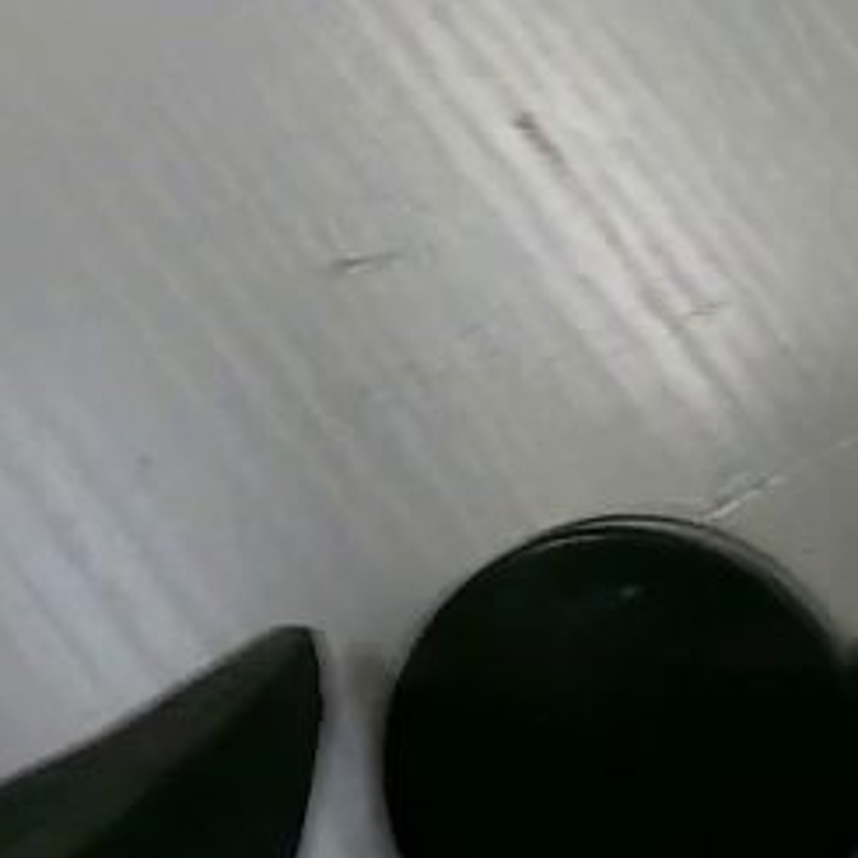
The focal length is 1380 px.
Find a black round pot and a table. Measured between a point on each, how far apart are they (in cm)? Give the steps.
Black round pot: at (614, 786), depth ≈ 14.5 cm
Table: at (12, 8), depth ≈ 16.1 cm
Difference in the image plane ≈ 11.3 cm
Depth difference = 16.1 − 14.5 = 1.6 cm
Straight-line distance = √(difference in the image plane² + depth difference²) = √(11.3² + 1.6²) = 11.4 cm
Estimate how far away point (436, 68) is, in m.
0.155
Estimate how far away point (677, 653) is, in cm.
14.4
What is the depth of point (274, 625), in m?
0.159
